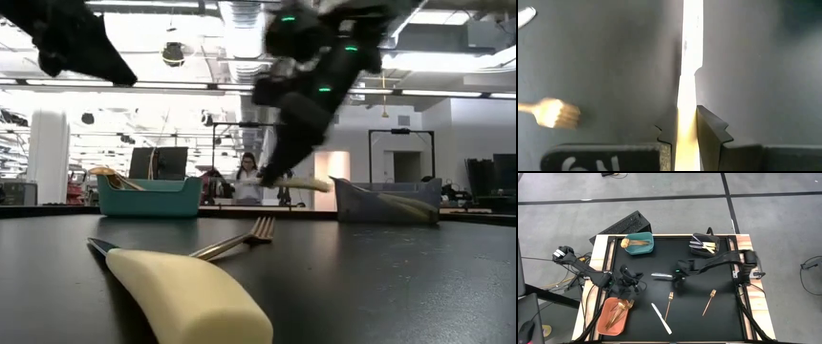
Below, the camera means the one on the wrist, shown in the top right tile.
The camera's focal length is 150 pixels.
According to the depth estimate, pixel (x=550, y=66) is 16.8 cm from the camera.
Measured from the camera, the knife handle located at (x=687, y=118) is 9.3 cm away.
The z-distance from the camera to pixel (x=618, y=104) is 16.2 cm.
